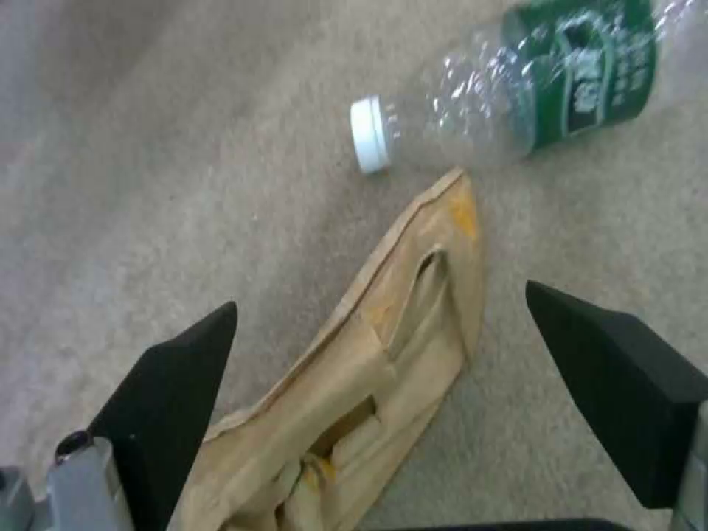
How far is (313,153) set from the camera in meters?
0.244

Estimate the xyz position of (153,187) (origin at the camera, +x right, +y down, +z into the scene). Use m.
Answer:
(-0.144, -0.040, 0.259)

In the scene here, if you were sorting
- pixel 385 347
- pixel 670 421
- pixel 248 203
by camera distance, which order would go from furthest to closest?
pixel 248 203
pixel 385 347
pixel 670 421

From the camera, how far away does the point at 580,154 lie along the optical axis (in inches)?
8.41

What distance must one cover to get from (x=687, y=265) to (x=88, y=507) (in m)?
0.257

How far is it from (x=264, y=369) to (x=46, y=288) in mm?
171

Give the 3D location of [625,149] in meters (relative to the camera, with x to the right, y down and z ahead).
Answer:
(0.159, -0.049, 0.210)

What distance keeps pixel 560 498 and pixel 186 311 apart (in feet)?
0.728

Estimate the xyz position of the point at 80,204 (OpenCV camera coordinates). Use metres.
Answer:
(-0.202, -0.031, 0.265)

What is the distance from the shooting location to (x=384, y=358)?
0.150 metres

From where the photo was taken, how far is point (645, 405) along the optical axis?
0.078 metres

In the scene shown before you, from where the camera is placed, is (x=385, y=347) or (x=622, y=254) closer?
(x=385, y=347)

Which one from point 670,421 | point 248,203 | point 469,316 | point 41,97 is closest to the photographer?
point 670,421

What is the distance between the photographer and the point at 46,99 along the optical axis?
0.300 meters

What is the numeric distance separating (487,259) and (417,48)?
0.406 feet

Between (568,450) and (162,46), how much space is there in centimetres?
35.1

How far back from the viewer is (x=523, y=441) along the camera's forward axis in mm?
181

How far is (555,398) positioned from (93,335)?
0.279 m

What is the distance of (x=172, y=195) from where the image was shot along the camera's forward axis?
254 millimetres

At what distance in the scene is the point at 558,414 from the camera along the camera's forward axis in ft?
0.595

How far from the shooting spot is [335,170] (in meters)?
0.238

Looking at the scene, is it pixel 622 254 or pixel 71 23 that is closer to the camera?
pixel 622 254

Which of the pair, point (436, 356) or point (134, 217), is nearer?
point (436, 356)
